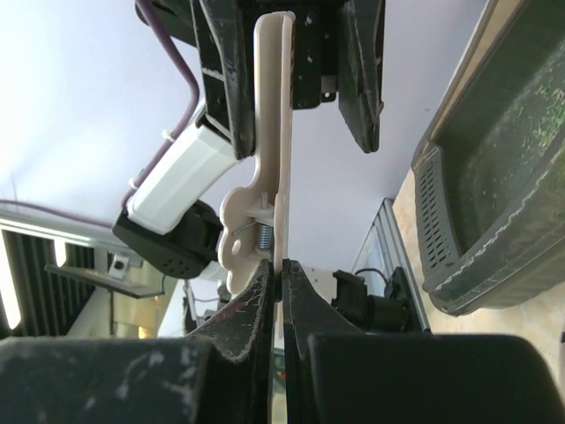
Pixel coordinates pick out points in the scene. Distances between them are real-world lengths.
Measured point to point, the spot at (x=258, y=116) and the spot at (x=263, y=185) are 2.5 cm apart.
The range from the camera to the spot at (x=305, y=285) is 11.0 cm.
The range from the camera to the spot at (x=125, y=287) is 86.6 cm.
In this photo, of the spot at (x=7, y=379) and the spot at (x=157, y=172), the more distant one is the spot at (x=157, y=172).
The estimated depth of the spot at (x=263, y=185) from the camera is 14.4 cm.
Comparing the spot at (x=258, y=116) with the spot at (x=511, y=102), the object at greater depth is the spot at (x=511, y=102).
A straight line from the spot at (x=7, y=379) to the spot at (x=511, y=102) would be 53.3 cm long.
